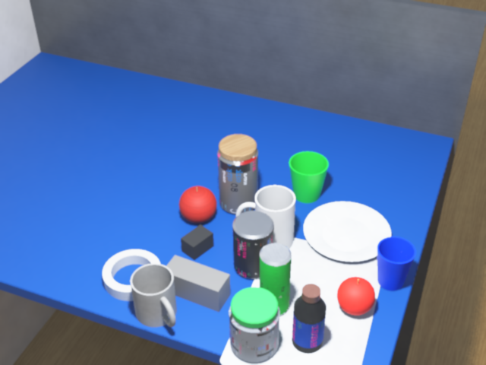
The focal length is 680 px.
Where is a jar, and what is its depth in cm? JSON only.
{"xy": [254, 325], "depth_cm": 105.9}
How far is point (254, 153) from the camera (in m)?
1.328
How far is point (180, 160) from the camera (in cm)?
154.8
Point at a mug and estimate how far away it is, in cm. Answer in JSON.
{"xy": [157, 303], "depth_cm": 114.4}
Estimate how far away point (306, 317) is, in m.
1.078
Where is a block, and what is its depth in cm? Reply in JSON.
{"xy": [200, 283], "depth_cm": 118.7}
